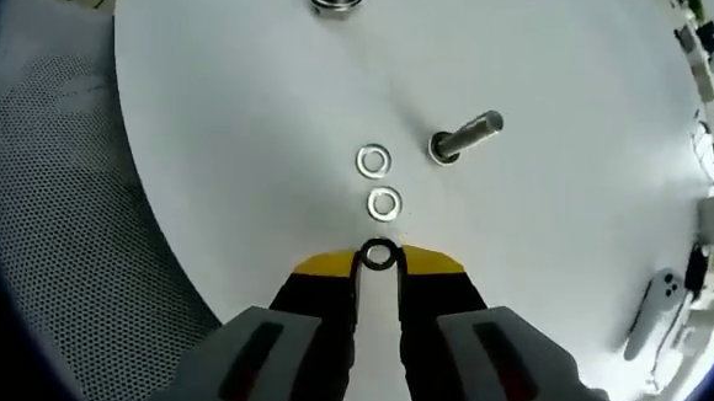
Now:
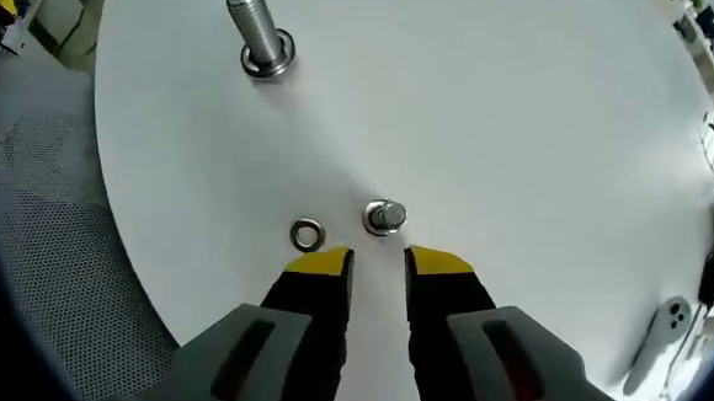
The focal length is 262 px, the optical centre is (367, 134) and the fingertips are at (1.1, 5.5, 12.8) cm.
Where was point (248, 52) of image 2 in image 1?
out of view
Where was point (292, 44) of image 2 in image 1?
out of view
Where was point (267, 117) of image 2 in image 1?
[331, 51]
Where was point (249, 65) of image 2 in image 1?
out of view
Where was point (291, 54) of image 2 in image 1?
out of view
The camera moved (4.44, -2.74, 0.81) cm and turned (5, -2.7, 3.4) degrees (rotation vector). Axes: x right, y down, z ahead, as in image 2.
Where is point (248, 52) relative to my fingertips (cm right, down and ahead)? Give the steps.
In image 1: out of view, so can't triangulate
Depth by eye: about 15.3 cm
Right of the camera: about -7.9 cm
Down from the camera: about -5.4 cm
From the fingertips = (right, down, depth) - fingertips = (-7.9, -5.4, 15.3) - (1.1, 5.5, 12.8) = (-9.0, -10.9, 2.5) cm
Would closing now pinch that exact spot? no
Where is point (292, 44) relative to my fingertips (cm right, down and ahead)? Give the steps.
In image 1: out of view, so can't triangulate
Depth by eye: about 15.3 cm
Right of the camera: about -4.7 cm
Down from the camera: about -5.7 cm
From the fingertips = (right, down, depth) - fingertips = (-4.7, -5.7, 15.3) - (1.1, 5.5, 12.8) = (-5.8, -11.2, 2.5) cm
Would closing now pinch that exact spot? no
